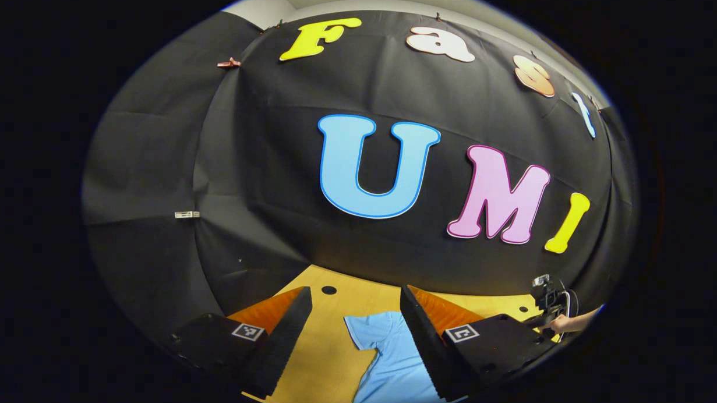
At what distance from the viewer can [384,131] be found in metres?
0.46

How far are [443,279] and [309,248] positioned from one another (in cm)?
51.2

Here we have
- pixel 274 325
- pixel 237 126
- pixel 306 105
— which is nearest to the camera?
pixel 274 325

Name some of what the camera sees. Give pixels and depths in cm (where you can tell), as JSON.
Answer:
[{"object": "table", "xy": [324, 353]}, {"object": "black cloth wall", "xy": [265, 166], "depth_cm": 57.0}]

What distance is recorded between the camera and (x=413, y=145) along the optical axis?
1.474ft

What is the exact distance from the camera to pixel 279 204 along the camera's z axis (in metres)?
0.60

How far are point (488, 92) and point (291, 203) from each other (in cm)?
75.0

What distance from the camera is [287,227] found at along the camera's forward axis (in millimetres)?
629

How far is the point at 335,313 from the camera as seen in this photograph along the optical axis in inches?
18.86

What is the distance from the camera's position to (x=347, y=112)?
1.518 feet

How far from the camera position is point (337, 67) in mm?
432

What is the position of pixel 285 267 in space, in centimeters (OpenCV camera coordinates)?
(-30.0, 30.4, 68.6)

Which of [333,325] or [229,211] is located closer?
[333,325]

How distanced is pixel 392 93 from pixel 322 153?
0.909ft

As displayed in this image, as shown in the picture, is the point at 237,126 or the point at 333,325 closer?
the point at 333,325

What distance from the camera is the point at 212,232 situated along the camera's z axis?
1.787 ft

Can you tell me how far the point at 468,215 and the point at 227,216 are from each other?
2.656 feet

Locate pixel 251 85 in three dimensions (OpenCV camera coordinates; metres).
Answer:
(-0.409, -0.501, 0.490)
